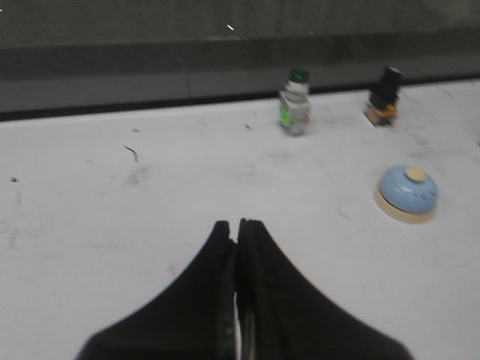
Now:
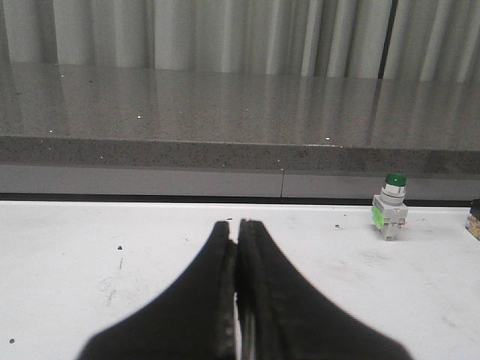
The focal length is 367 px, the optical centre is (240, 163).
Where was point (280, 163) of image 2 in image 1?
[181, 62]
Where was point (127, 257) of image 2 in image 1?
[25, 190]
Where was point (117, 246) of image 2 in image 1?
[10, 178]
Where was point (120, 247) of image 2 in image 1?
[14, 179]
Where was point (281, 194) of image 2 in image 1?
[189, 95]
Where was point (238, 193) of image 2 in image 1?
[140, 97]
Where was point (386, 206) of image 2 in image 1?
[291, 104]
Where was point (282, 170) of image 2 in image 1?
[185, 69]
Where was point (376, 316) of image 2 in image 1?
[281, 217]
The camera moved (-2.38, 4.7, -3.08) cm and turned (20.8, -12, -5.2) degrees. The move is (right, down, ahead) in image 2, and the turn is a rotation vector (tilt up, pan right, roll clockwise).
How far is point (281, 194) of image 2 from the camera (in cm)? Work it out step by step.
In image 1: (189, 95)
Lens distortion: small
Corrected for the turn = (189, 95) rotated by (-20.8, 12, 5.2) degrees = (267, 229)
Parallax in y = 229 - 194 = 35 px
Pixels from centre = 229 - 163 = 66 px
Depth = (focal length * move down - pixels from centre * move ahead) / parallax = (367 * 4.7 - 66 * (-3.08)) / 35 = (1724.9 - (-203.28)) / 35 = 1928.18 / 35 = 55.1 cm
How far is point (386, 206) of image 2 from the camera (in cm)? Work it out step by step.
In image 1: (291, 104)
Lens distortion: small
Corrected for the turn = (291, 104) rotated by (-20.8, 12, 5.2) degrees = (374, 249)
Parallax in y = 249 - 206 = 43 px
Pixels from centre = 249 - 163 = 86 px
Depth = (focal length * move down - pixels from centre * move ahead) / parallax = (367 * 4.7 - 86 * (-3.08)) / 43 = (1724.9 - (-264.88)) / 43 = 1989.78 / 43 = 46.3 cm
